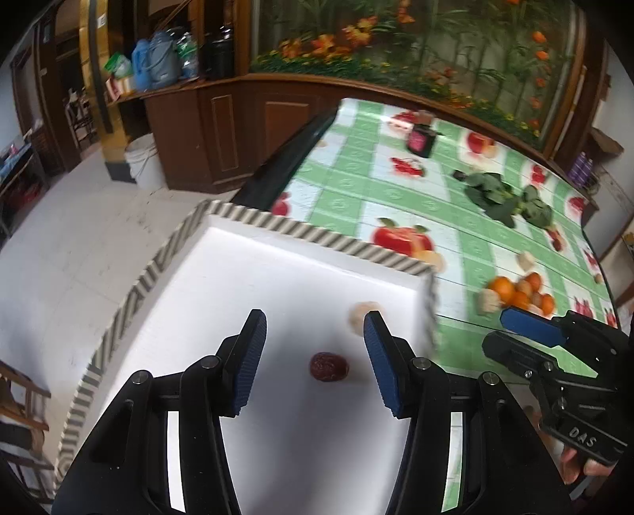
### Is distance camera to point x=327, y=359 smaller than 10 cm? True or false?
False

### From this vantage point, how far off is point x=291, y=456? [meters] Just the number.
0.125

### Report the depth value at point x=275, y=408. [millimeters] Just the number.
146

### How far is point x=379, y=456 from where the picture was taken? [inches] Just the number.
5.0

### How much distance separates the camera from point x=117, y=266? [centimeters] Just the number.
105.5

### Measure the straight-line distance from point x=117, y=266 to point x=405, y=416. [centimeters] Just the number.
151.8

